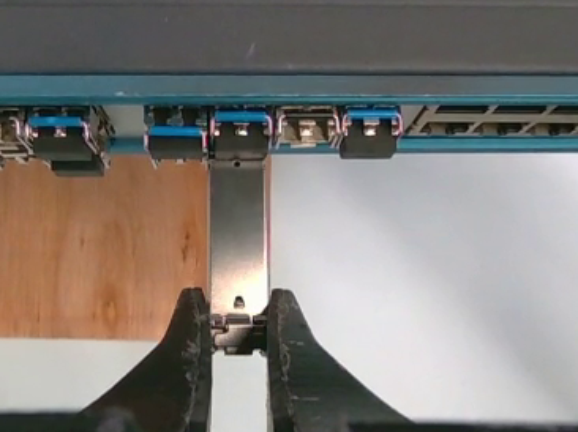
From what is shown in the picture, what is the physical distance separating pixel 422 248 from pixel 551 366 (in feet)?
0.403

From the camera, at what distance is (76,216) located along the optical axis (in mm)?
416

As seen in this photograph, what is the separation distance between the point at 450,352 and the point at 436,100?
0.336m

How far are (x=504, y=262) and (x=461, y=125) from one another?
32.0 centimetres

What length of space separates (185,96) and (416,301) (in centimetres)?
34.4

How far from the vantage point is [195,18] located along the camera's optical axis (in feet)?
0.428

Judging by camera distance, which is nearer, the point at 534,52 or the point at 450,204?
the point at 534,52

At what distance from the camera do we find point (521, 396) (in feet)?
1.430

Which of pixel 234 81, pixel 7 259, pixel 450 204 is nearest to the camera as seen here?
pixel 234 81

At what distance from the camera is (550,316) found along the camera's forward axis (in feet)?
1.484

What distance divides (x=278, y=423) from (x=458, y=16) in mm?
100

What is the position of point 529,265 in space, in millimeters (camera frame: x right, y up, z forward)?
(175, -36, 459)

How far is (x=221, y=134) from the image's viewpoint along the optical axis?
13.5cm

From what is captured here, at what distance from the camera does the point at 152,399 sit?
0.081 metres

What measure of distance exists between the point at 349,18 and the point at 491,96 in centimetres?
3.5

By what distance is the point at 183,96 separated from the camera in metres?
0.128

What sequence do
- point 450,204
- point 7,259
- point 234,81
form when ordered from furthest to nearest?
point 450,204
point 7,259
point 234,81

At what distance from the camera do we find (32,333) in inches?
15.55

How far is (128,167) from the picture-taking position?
428mm

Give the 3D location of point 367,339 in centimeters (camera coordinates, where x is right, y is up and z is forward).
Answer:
(5.4, -8.6, 43.1)

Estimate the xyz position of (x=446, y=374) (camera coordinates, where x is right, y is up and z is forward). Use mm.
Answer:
(109, -110, 433)

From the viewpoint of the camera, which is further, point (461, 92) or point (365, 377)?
point (365, 377)

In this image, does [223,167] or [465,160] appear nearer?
[223,167]
